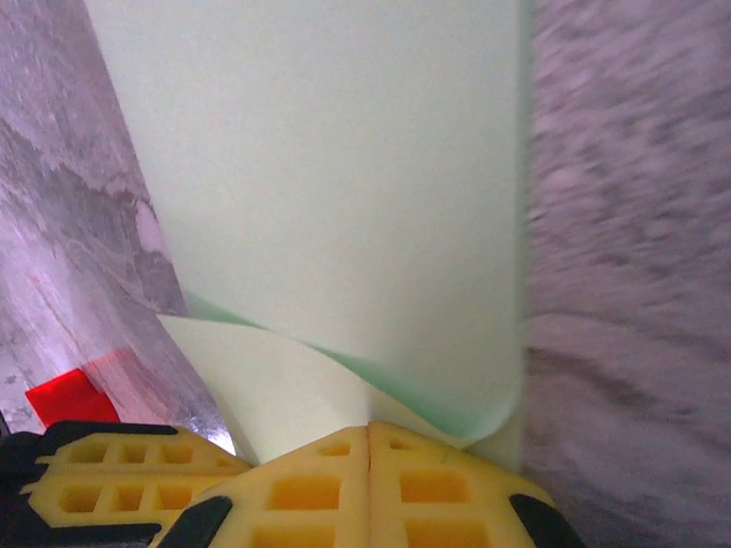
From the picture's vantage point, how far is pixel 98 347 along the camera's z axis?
23.8 centimetres

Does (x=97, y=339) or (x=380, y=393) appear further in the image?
(x=97, y=339)

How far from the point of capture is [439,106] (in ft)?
0.19

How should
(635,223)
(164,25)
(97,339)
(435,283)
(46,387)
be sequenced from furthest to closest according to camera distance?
(46,387)
(97,339)
(164,25)
(435,283)
(635,223)

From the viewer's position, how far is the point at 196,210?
110 mm

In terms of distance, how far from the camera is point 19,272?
324 mm

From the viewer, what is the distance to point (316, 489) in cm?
7.2

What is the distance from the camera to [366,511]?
60 millimetres

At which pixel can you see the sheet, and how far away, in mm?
(342, 171), 72 mm

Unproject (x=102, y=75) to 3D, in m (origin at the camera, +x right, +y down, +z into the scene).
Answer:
(-0.070, -0.053, 0.119)

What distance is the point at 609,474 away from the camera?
0.06m

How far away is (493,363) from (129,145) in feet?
0.37

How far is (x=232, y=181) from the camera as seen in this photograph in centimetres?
9.5

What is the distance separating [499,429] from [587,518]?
0.056 feet

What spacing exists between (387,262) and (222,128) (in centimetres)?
4.6

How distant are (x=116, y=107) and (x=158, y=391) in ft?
0.40

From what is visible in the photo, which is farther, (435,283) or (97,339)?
(97,339)

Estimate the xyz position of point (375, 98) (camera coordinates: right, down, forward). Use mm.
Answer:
(1, -25, 63)
